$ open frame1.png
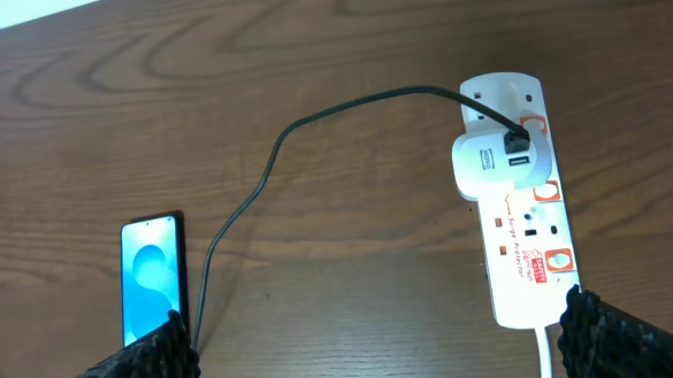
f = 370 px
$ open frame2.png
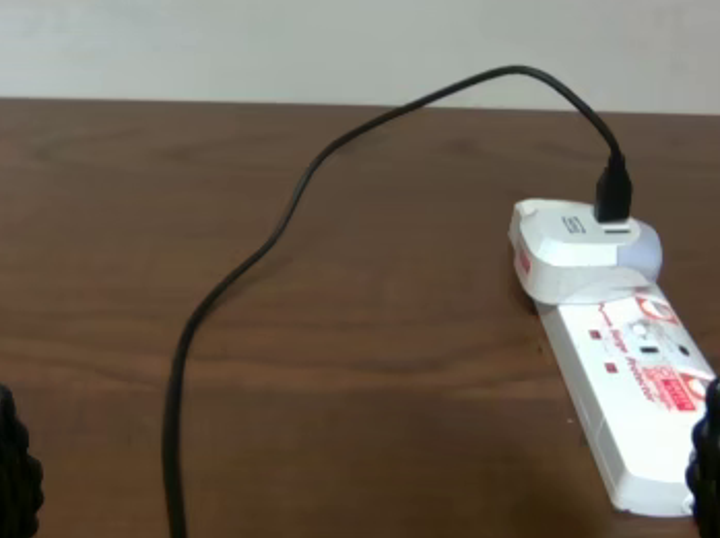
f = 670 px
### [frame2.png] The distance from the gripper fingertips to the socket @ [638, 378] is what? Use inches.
That's about 9.6in.

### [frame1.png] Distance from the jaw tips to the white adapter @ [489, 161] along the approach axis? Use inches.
Around 7.4in to go.

